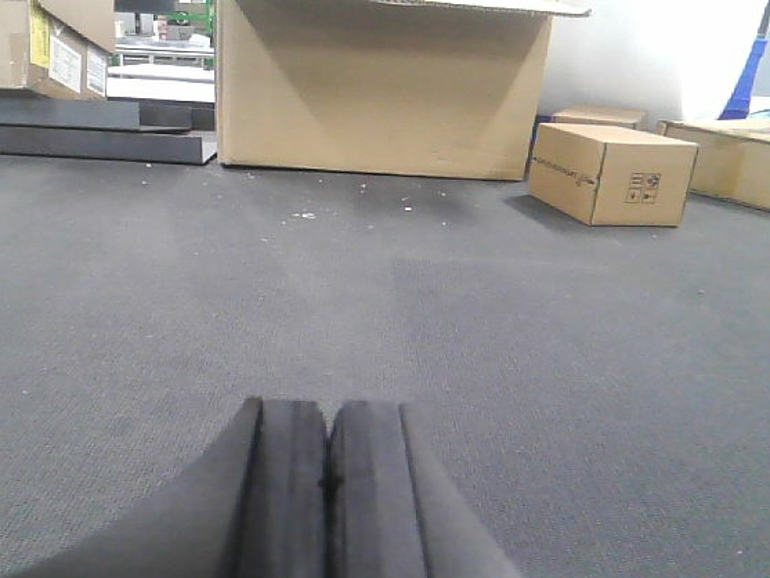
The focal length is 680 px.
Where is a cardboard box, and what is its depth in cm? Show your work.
Pixel: (608, 176)
Edge pixels: (531, 161), (685, 192)
Size in the image = sqrt((685 - 531)**2 + (192 - 161)**2) = 157 px
True size ~ 18.4 cm
Distance = focal length * true size / size in the image = 680 * 18.4 / 157 = 79.7 cm
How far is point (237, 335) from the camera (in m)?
0.473
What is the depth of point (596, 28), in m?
1.048
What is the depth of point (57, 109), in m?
0.936
